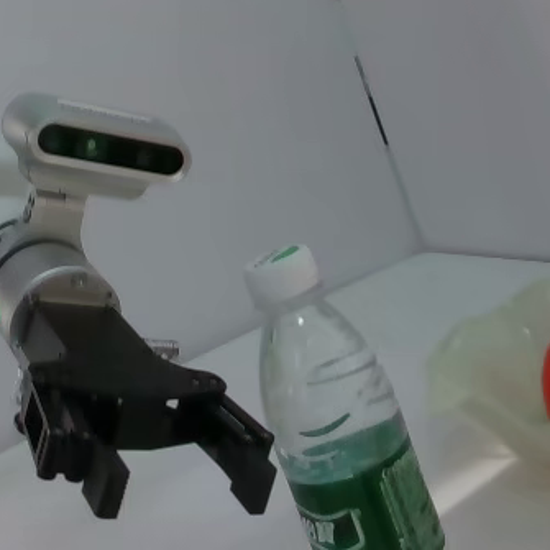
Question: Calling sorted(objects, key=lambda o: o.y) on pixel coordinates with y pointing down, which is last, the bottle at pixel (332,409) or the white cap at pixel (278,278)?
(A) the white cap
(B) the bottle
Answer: B

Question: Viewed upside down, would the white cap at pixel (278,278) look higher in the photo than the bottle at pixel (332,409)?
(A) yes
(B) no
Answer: B

